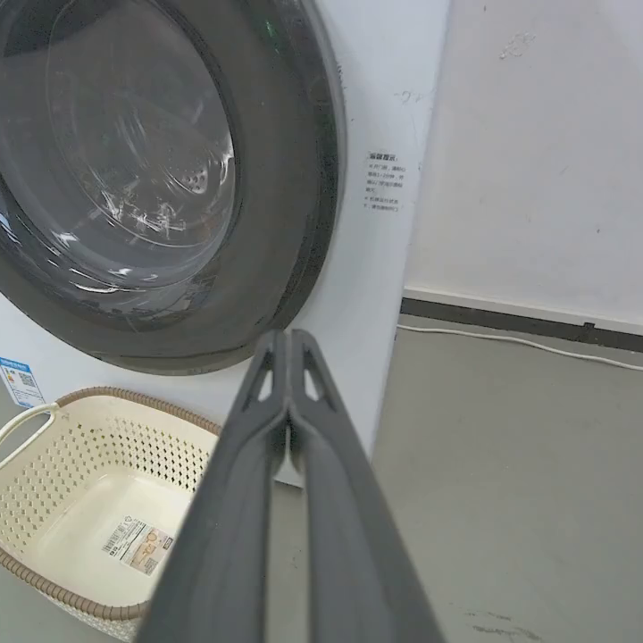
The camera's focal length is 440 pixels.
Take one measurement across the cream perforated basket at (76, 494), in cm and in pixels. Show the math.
Physical size: about 26.3 cm
Opposite edges: (37, 589), (121, 389)
Size in pixels = sqrt((121 - 37)^2 + (589 - 389)^2) = 217 px
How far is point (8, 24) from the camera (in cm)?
41.2
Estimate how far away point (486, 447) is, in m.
0.73
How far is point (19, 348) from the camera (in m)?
0.67
